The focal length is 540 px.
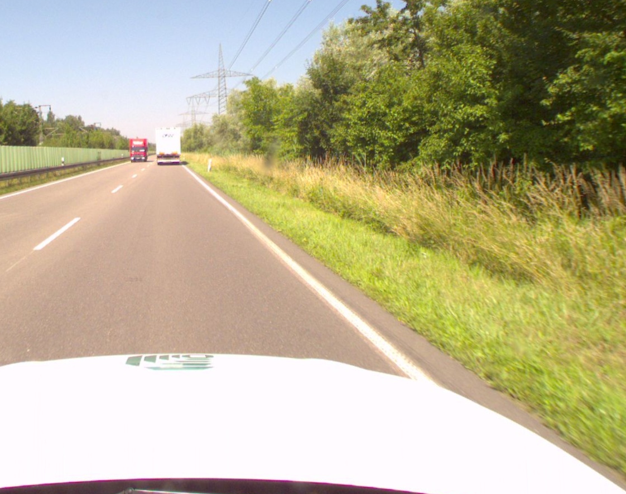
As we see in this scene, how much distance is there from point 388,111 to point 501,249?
10.5 meters

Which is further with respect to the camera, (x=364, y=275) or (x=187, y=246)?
(x=187, y=246)

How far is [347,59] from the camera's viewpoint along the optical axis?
26.0 m

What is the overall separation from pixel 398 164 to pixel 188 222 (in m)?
8.24

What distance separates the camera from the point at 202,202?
15.7 meters

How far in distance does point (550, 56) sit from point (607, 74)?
5.42 ft

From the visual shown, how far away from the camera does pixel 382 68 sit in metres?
17.8

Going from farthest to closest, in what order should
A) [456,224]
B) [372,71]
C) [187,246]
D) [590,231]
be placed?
[372,71], [456,224], [187,246], [590,231]

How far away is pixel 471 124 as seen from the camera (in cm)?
1331

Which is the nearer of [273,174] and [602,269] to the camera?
[602,269]

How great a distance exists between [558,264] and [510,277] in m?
0.54

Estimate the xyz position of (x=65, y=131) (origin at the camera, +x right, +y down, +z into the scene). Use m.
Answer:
(-28.48, -12.70, 57.24)

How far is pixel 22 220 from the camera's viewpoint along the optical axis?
11.2 metres

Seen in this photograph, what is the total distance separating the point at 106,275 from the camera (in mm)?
6560

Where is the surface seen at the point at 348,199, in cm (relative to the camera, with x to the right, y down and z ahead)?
(68, -107, 1266)

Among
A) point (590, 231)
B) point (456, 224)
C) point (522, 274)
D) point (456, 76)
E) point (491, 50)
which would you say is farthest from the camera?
point (456, 76)

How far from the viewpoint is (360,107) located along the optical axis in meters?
19.2

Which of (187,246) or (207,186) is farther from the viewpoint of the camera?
(207,186)

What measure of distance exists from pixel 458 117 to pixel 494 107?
81cm

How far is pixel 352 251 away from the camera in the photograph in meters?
8.14

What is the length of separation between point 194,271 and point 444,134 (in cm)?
961

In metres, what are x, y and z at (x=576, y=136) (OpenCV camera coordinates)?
(4.20, -1.93, 10.44)

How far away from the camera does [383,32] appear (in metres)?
22.1
